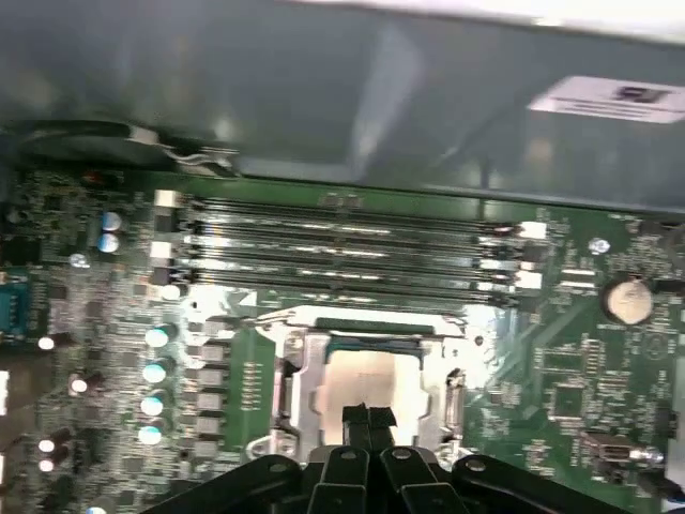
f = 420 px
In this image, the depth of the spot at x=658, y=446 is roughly 8 in.
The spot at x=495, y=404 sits 8 in from the camera.
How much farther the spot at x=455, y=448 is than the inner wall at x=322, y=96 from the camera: 4 in.
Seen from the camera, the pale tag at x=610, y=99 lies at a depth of 3 in.
